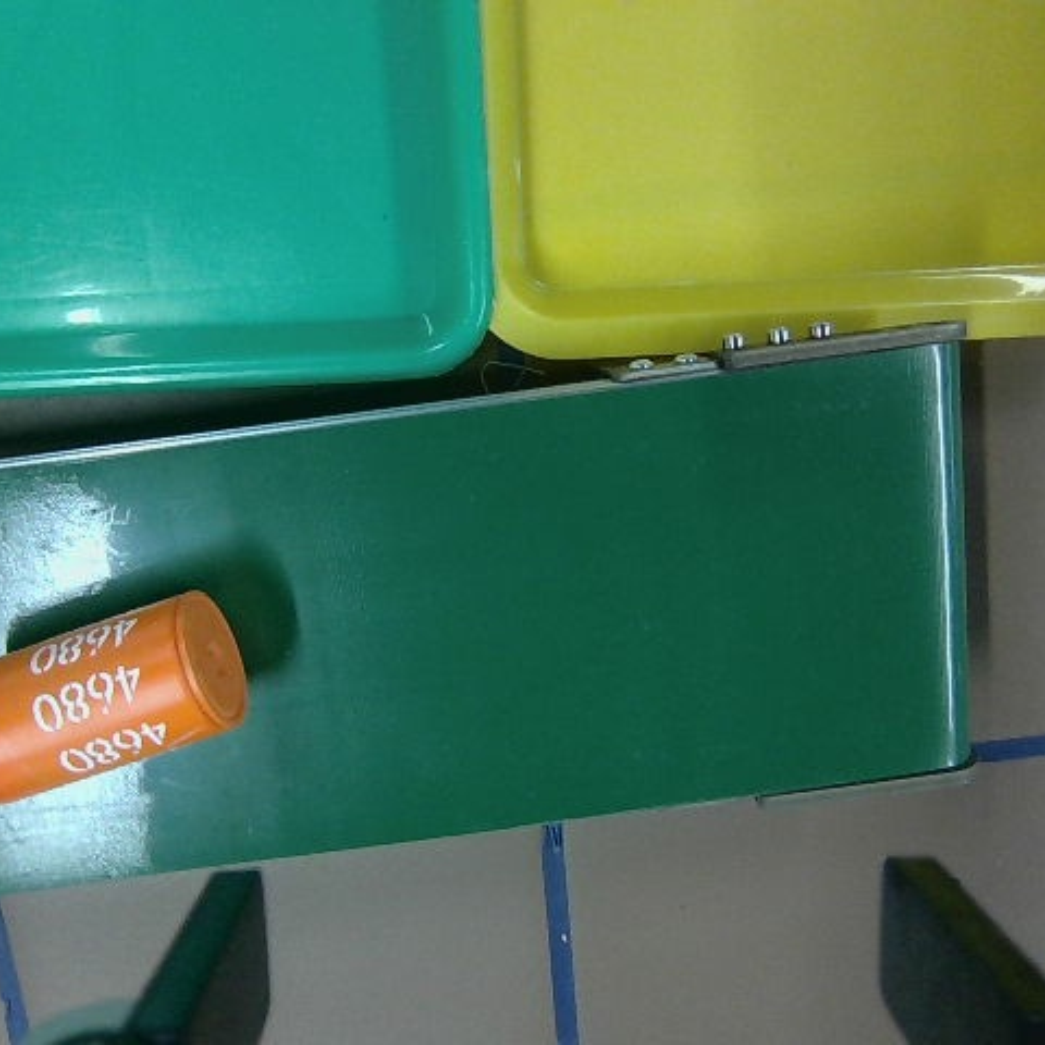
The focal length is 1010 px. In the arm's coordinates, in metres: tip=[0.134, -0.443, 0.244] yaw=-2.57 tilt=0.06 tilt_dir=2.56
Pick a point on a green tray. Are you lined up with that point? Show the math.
Green tray: pixel (88, 194)
Where the gripper would land: (514, 605)
Offset right in the image ≈ -0.149 m
Offset up in the image ≈ 0.145 m
Image right, in the arm's axes = (cos(yaw), sin(yaw)) = (cos(-2.57), sin(-2.57)) = (-0.841, -0.541)
Image up, in the arm's axes = (-sin(yaw), cos(yaw)) = (0.541, -0.841)
Move = offset right * image right + offset up * image up = -0.149 * (-0.841, -0.541) + 0.145 * (0.541, -0.841) = (0.204, -0.041) m
Goal = tip + move = (0.134, -0.443) + (0.204, -0.041) = (0.338, -0.484) m
Length of the move = sqrt(0.204^2 + (-0.041)^2) = 0.208 m
Lined up (within 0.02 m)? 0.208 >= 0.02, so no
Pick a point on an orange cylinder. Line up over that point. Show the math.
Orange cylinder: pixel (142, 684)
Where the gripper would land: (514, 605)
Offset right in the image ≈ -0.116 m
Offset up in the image ≈ -0.014 m
Image right, in the arm's axes = (cos(yaw), sin(yaw)) = (cos(-2.57), sin(-2.57)) = (-0.841, -0.541)
Image up, in the arm's axes = (-sin(yaw), cos(yaw)) = (0.541, -0.841)
Move = offset right * image right + offset up * image up = -0.116 * (-0.841, -0.541) + (-0.014) * (0.541, -0.841) = (0.090, 0.075) m
Goal = tip + move = (0.134, -0.443) + (0.090, 0.075) = (0.224, -0.368) m
Length of the move = sqrt(0.090^2 + 0.075^2) = 0.117 m
Already lined up (within 0.02 m)? 0.117 >= 0.02, so no
